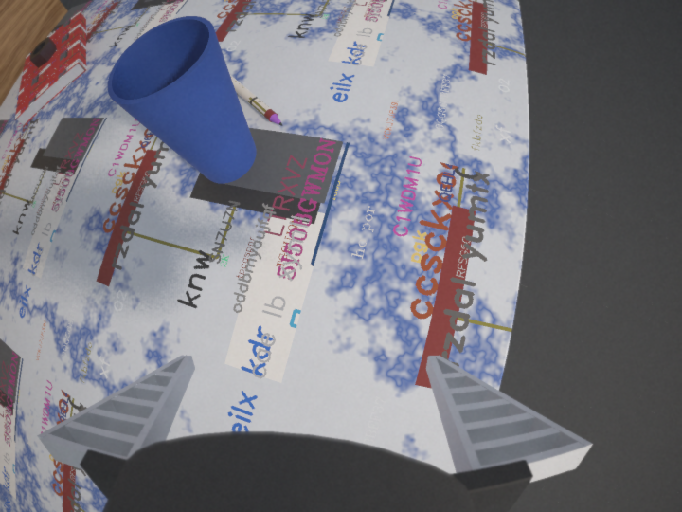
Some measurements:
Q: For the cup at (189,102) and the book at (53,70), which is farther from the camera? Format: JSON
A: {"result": "book"}
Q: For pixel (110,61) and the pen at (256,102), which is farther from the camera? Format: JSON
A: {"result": "pixel (110,61)"}
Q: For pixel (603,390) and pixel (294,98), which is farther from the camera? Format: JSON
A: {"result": "pixel (603,390)"}
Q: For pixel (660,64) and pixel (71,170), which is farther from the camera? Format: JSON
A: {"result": "pixel (660,64)"}
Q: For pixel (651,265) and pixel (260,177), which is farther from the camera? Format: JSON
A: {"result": "pixel (651,265)"}
